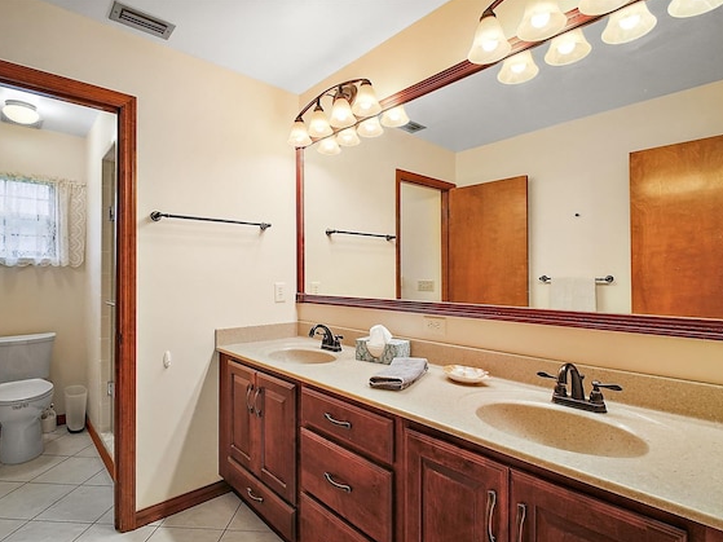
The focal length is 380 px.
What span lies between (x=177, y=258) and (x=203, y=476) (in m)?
1.25

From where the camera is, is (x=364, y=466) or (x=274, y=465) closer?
(x=364, y=466)

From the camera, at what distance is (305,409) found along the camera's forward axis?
5.11ft

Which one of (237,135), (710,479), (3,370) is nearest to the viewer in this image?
(710,479)

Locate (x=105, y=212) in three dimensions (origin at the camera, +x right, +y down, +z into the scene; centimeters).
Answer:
(-189, -43, 277)

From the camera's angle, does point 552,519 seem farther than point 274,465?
No

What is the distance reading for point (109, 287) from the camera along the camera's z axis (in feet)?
9.13

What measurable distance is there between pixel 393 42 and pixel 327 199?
95 cm

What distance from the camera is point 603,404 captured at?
114cm

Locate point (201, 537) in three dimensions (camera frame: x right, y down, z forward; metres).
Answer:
(-0.78, 1.30, 1.83)

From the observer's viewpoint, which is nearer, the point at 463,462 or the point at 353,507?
the point at 463,462

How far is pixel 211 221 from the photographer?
85.4 inches

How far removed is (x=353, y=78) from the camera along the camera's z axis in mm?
2209

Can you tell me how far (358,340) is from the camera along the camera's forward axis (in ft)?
6.07

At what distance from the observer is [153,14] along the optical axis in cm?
178

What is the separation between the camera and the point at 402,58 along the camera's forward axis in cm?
194

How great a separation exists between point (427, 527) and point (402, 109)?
1.79 metres

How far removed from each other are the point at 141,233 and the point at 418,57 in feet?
5.45

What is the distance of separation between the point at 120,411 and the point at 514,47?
244cm

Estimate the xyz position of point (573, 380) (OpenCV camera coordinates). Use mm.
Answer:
(666, 345, 1188)

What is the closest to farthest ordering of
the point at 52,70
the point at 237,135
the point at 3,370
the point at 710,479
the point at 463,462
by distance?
1. the point at 710,479
2. the point at 463,462
3. the point at 52,70
4. the point at 237,135
5. the point at 3,370

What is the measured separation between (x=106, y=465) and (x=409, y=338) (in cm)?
226

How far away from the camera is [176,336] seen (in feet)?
6.73
